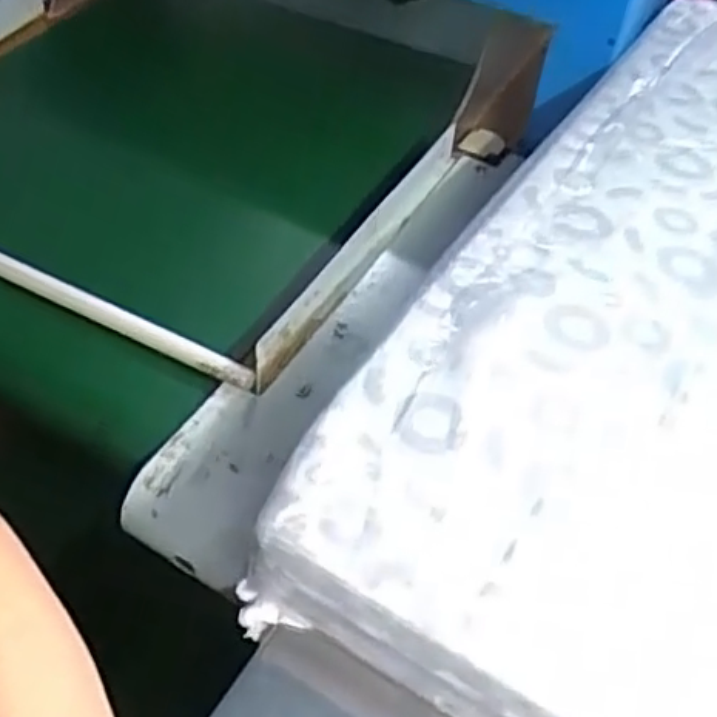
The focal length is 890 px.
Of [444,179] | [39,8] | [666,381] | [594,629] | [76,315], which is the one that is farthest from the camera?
[39,8]

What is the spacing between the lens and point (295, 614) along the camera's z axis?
1.763 feet

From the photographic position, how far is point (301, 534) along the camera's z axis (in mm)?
503

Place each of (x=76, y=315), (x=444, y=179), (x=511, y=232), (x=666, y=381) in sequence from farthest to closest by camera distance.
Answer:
(x=444, y=179) > (x=76, y=315) > (x=511, y=232) > (x=666, y=381)

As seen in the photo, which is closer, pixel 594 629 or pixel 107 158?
pixel 594 629

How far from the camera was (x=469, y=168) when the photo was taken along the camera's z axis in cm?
101.3

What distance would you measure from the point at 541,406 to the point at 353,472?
0.482 ft

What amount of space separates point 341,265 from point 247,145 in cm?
39.0

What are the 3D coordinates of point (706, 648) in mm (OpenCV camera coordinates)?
(185, 155, 494)

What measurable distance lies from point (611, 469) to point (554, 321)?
128mm

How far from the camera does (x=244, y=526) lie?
25.57 inches

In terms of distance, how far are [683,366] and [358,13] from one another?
2.475ft

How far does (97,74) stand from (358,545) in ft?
2.939

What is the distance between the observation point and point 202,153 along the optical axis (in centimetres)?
115.6

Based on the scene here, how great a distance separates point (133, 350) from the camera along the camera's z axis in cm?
78.6

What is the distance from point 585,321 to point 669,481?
0.462 feet

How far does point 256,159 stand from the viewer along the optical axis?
45.31 inches

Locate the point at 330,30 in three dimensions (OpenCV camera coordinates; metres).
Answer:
(-0.039, -0.451, 1.209)

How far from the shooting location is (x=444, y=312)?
649mm

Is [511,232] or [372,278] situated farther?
[372,278]

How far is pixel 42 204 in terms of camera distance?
1.241 metres

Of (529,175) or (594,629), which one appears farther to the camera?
(529,175)

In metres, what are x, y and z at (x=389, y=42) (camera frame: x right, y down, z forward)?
(0.041, -0.430, 1.201)
